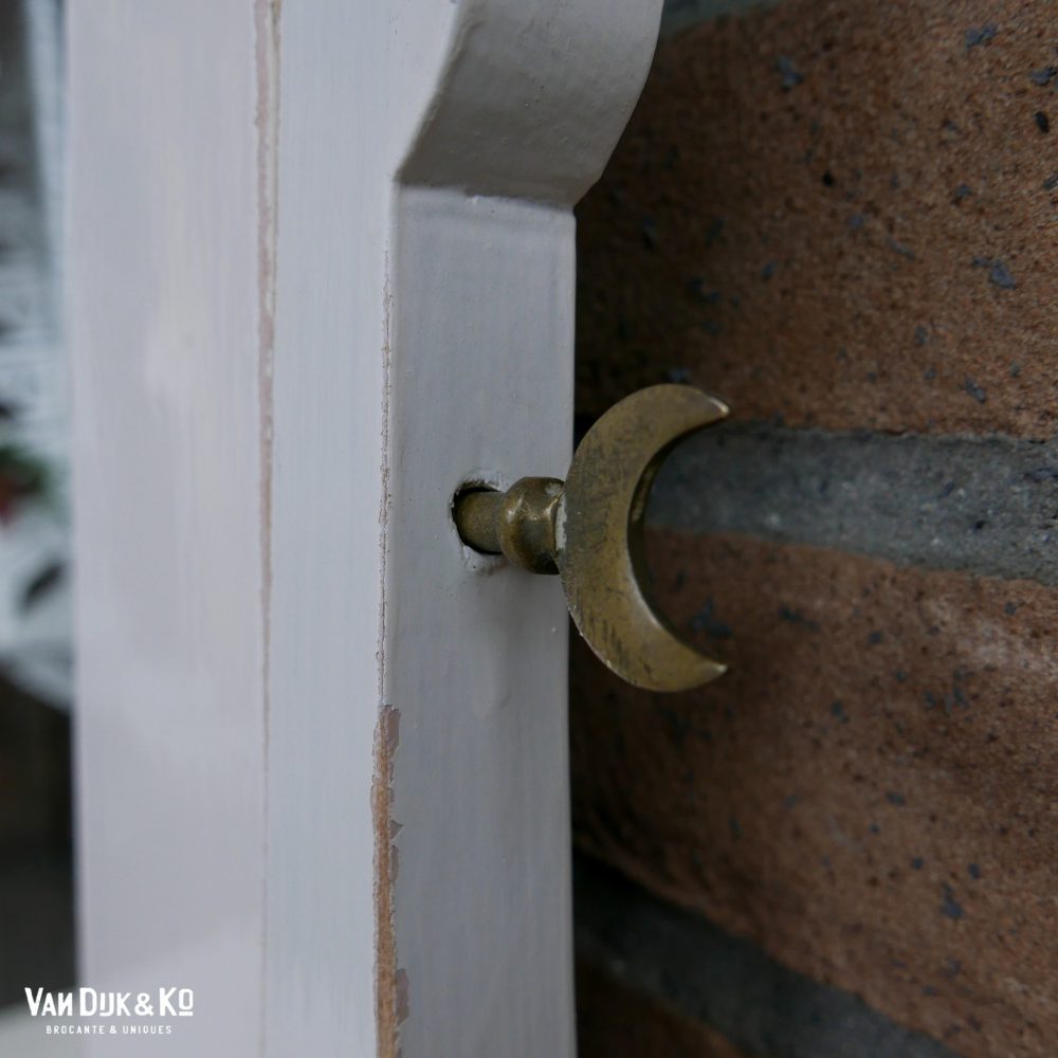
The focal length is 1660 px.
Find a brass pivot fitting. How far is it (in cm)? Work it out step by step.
Position in the image: (603, 533)
Edges: (599, 419), (618, 675)
Apparent size = sqrt((618 - 599)**2 + (675 - 419)**2) = 257 px
Actual size ~ 3.1 cm
Depth = focal length * actual size / apparent size = 1660 * 3.1 / 257 = 20.0 cm
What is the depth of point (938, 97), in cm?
22.2
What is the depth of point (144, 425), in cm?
27.0
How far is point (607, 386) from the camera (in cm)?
27.2
